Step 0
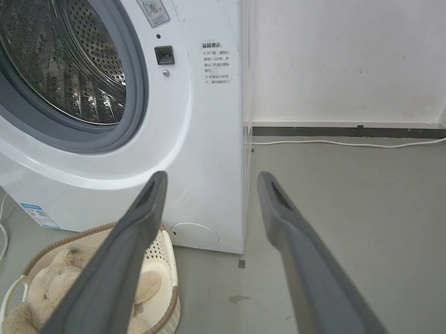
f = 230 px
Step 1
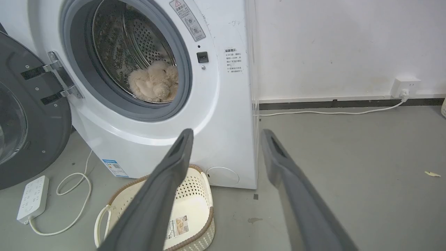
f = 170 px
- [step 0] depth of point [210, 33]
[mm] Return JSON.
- {"value_mm": 237}
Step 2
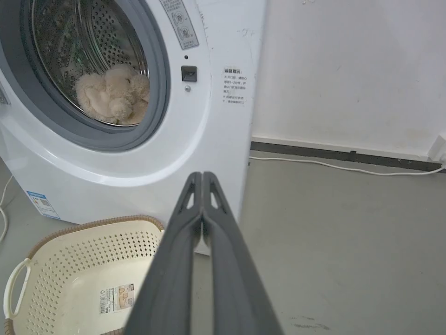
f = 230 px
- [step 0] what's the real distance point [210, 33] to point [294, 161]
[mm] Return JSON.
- {"value_mm": 655}
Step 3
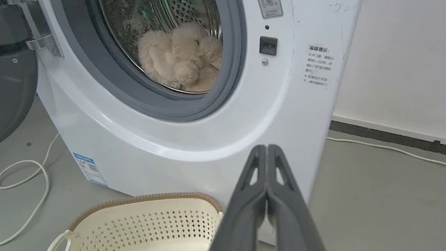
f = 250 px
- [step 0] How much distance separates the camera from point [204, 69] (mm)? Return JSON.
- {"value_mm": 263}
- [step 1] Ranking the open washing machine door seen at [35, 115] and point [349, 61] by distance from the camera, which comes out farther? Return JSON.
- {"value": "point [349, 61]"}
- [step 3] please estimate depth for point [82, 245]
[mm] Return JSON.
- {"value_mm": 521}
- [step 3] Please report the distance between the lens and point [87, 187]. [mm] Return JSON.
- {"value_mm": 779}
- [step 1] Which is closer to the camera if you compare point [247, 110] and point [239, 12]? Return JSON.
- {"value": "point [239, 12]"}
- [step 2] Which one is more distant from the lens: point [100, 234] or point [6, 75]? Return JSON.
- {"value": "point [100, 234]"}
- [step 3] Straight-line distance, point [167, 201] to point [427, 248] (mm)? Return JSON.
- {"value_mm": 639}
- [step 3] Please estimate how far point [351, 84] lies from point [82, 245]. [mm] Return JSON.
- {"value_mm": 844}
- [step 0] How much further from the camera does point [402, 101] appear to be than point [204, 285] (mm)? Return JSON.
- {"value_mm": 252}
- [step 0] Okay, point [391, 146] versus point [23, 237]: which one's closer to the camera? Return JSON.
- {"value": "point [23, 237]"}
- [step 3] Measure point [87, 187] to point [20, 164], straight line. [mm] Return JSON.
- {"value_mm": 286}
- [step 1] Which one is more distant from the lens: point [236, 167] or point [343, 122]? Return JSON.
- {"value": "point [343, 122]"}
